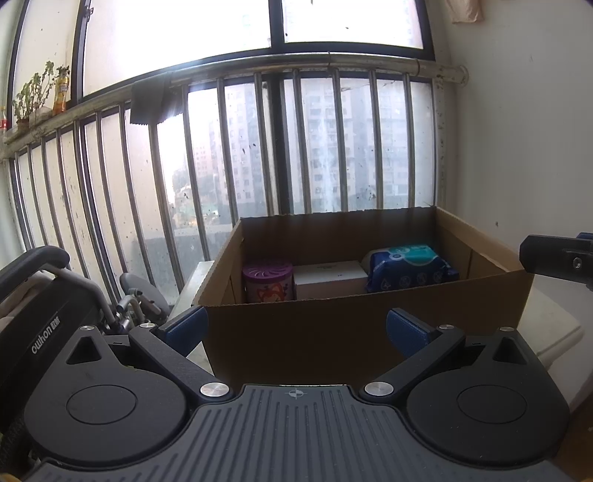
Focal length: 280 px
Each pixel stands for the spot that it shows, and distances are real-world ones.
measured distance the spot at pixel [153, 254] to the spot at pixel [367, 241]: 76.7 cm.
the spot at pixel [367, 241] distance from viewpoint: 36.0 cm.
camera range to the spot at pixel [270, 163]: 77.1 cm.
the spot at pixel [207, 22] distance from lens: 65.0 cm.
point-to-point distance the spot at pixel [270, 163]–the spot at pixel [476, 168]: 62.9 cm.
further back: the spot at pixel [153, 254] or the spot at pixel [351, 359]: The spot at pixel [153, 254].
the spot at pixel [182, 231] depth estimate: 83.2 cm.
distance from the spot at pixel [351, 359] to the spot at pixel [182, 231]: 78.1 cm.
